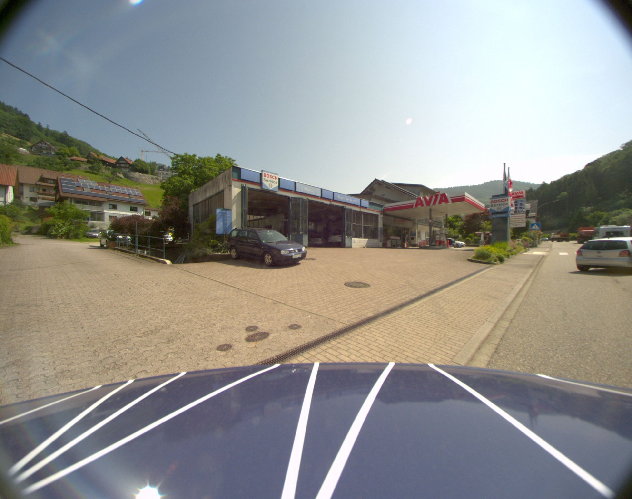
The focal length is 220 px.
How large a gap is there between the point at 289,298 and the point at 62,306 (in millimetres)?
4750

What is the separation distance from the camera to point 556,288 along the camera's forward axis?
6.84 meters

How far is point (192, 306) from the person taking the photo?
486 centimetres

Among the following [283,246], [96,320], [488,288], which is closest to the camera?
[96,320]

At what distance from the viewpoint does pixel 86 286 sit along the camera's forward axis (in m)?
6.07

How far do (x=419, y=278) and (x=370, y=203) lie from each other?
16.2 meters

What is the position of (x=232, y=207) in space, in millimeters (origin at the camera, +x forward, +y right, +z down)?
(13317, -5073, -2662)

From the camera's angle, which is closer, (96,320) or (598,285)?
(96,320)

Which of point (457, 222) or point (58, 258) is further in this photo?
point (457, 222)

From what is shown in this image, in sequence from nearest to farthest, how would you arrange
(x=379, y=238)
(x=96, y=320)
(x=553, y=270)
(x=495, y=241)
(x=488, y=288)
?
1. (x=96, y=320)
2. (x=488, y=288)
3. (x=553, y=270)
4. (x=495, y=241)
5. (x=379, y=238)

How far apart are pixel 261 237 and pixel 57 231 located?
37.2m

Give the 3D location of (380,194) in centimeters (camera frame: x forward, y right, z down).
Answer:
(2618, 743, -676)

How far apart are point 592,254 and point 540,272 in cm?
172

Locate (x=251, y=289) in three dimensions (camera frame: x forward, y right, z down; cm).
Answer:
(621, -184, 106)

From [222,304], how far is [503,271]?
1158 centimetres

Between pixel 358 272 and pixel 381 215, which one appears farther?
pixel 381 215

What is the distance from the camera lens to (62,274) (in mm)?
7266

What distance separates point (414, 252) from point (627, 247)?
8.67 metres

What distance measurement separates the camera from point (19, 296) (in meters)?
5.10

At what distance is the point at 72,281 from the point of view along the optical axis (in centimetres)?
653

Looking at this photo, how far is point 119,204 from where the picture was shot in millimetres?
54905

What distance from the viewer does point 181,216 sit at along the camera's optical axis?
1865cm

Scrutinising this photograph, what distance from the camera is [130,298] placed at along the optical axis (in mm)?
5277
